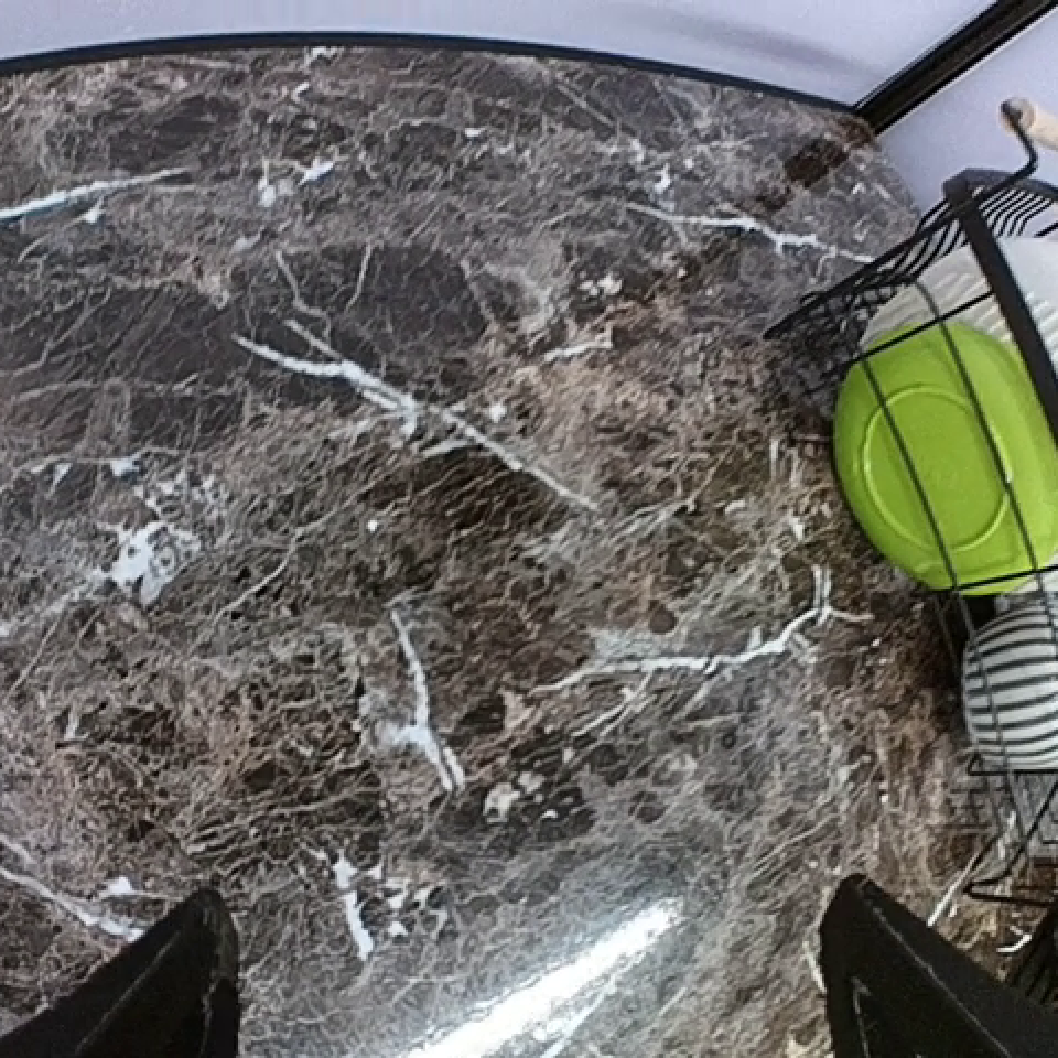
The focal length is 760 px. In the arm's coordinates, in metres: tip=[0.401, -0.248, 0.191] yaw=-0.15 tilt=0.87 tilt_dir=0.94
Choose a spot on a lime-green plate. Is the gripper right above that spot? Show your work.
Lime-green plate: at (918, 375)
Spot straight below the gripper: (288, 834)
Offset right in the image ≈ 0.269 m
Offset up in the image ≈ 0.201 m
Image right, in the arm's axes = (cos(yaw), sin(yaw)) = (cos(-0.15), sin(-0.15)) = (0.989, -0.149)
Image up, in the arm's axes = (-sin(yaw), cos(yaw)) = (0.149, 0.989)
Move = offset right × image right + offset up × image up = 0.269 × (0.989, -0.149) + 0.201 × (0.149, 0.989) = (0.296, 0.159) m
Goal = tip + move = (0.401, -0.248) + (0.296, 0.159) = (0.697, -0.089) m
Length of the move = √(0.296² + 0.159²) = 0.336 m
Lined up (within 0.02 m)? 0.336 ≥ 0.02, so no
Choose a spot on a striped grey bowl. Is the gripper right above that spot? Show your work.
Striped grey bowl: at (1034, 662)
Spot straight below the gripper: (288, 834)
Offset right in the image ≈ 0.355 m
Offset up in the image ≈ 0.059 m
Image right, in the arm's axes = (cos(yaw), sin(yaw)) = (cos(-0.15), sin(-0.15)) = (0.989, -0.149)
Image up, in the arm's axes = (-sin(yaw), cos(yaw)) = (0.149, 0.989)
Move = offset right × image right + offset up × image up = 0.355 × (0.989, -0.149) + 0.059 × (0.149, 0.989) = (0.360, 0.005) m
Goal = tip + move = (0.401, -0.248) + (0.360, 0.005) = (0.761, -0.243) m
Length of the move = √(0.360² + 0.005²) = 0.360 m
Lined up (within 0.02 m)? 0.360 ≥ 0.02, so no
